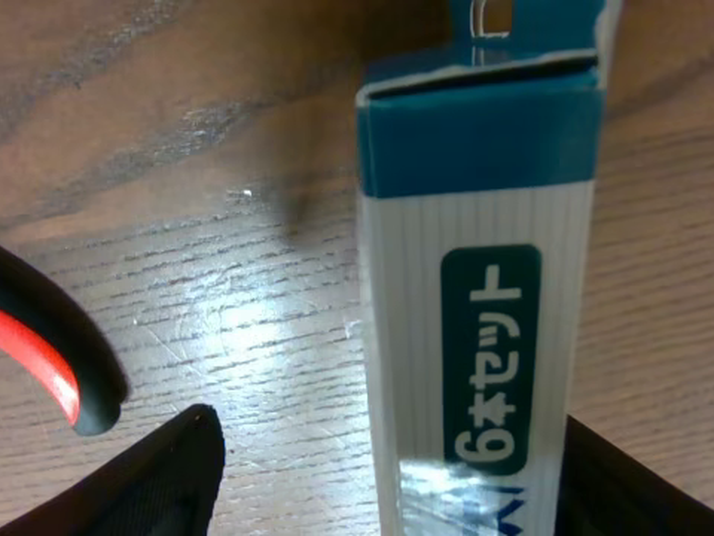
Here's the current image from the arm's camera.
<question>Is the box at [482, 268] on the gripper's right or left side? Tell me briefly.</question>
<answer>Right!</answer>
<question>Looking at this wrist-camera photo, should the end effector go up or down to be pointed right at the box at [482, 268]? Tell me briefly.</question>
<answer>Shift up, then it points at the box at [482, 268].</answer>
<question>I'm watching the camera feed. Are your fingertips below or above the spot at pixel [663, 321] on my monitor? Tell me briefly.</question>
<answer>In the photo, the fingertips are below the spot at pixel [663, 321].</answer>
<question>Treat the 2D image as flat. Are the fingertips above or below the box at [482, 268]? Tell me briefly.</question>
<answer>In the 2D image, the fingertips are below the box at [482, 268].</answer>
